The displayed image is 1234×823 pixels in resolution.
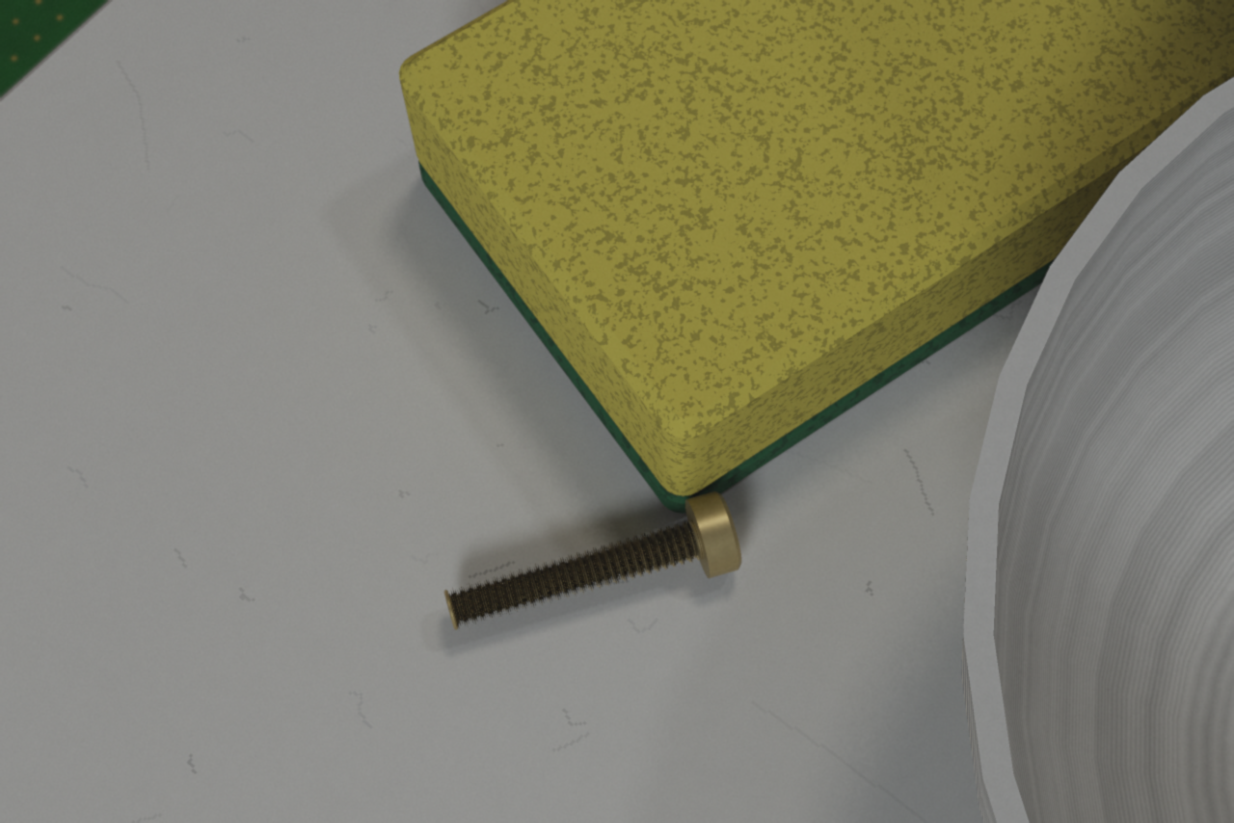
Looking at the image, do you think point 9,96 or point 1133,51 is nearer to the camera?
point 1133,51

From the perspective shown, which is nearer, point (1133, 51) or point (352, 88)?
point (1133, 51)

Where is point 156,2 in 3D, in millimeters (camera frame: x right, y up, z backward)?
(-75, 67, -307)

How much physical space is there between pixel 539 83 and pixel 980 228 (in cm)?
6.4

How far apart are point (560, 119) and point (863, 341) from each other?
52mm

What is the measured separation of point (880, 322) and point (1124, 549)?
43mm

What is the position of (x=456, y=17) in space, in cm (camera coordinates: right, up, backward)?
(-2.6, 6.4, -30.4)

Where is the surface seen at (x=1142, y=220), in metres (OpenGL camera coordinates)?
(0.060, 0.022, -0.216)

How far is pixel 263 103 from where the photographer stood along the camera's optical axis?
29.8cm

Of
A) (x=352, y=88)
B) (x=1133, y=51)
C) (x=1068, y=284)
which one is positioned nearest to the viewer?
(x=1068, y=284)

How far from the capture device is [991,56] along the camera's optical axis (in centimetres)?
26.3

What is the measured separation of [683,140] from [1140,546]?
82 mm

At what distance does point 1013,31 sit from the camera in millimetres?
264

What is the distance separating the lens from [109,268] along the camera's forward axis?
0.942 ft

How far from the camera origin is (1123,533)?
24.3 centimetres

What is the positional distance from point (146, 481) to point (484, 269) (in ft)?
0.19

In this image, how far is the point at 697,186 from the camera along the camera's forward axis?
25.5cm

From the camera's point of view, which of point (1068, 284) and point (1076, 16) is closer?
point (1068, 284)

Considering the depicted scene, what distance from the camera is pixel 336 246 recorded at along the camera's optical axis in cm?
28.8

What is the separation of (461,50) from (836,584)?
0.301 feet

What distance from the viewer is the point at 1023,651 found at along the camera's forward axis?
22.0 centimetres

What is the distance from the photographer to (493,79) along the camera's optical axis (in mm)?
263

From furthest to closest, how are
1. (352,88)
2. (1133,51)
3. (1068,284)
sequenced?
(352,88) → (1133,51) → (1068,284)
